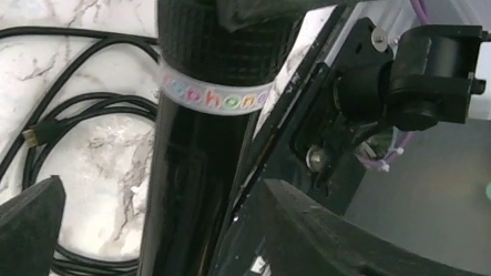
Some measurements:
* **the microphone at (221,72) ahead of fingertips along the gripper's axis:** 0.9 centimetres
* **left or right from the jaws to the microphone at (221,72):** right
